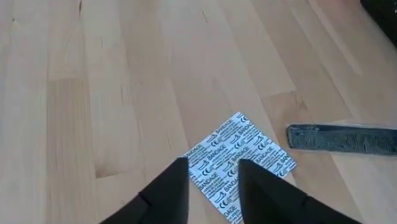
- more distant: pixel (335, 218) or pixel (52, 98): Pixel (52, 98)
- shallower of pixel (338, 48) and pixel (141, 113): Pixel (141, 113)
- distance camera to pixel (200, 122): 31.0 centimeters
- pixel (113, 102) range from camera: 31.8 centimeters
